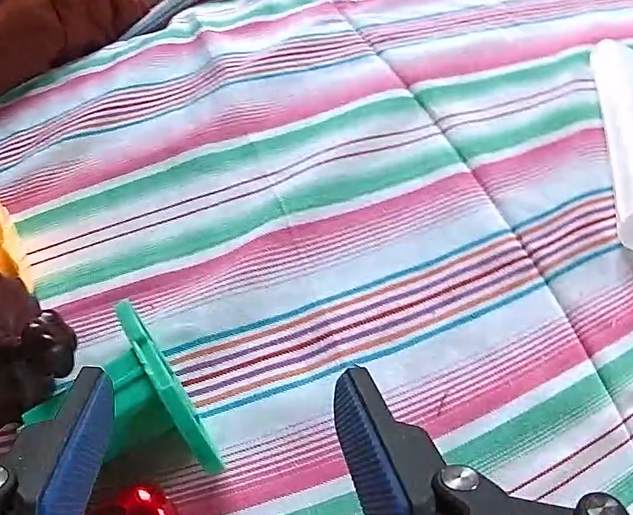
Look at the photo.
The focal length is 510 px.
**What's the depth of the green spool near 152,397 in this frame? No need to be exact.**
15cm.

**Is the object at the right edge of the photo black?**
No, it is white.

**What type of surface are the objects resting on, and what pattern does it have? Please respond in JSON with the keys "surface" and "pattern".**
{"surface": "cloth", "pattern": "striped"}

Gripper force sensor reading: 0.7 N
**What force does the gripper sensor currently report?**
0.7 N

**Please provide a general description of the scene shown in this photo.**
The view looks down on a striped cloth, with the two dark jaws of a gripper visible along the lower edge. A green plastic object lies near the left jaw, with dark brown, yellow-orange and shiny red objects close by. A white object is partly visible at the right edge, and a reddish-brown item occupies the upper left corner.

